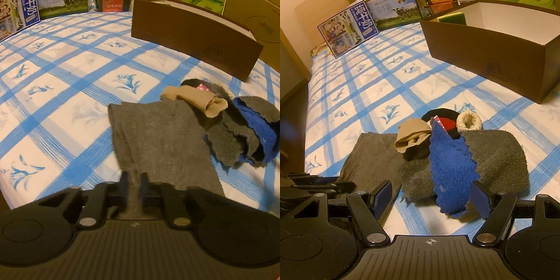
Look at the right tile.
(1) How wide should I open the fingers to get around the blue cloth at pixel (451,166)? Answer in cm.
Solution: 5.5 centimeters
(2) distance from camera to the blue cloth at pixel (451,166)? Answer in cm.
Solution: 22.1 centimeters
